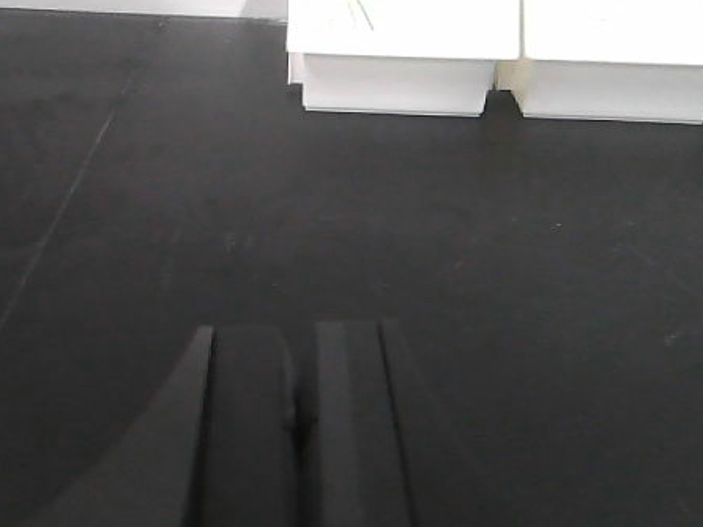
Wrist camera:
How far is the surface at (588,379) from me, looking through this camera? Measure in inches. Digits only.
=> 14
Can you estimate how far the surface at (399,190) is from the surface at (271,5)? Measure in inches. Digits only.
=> 13
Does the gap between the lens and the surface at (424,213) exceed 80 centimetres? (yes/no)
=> no
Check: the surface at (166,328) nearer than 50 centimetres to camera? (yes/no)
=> yes
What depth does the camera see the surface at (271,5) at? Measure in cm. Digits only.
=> 71
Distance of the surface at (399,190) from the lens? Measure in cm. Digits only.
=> 47
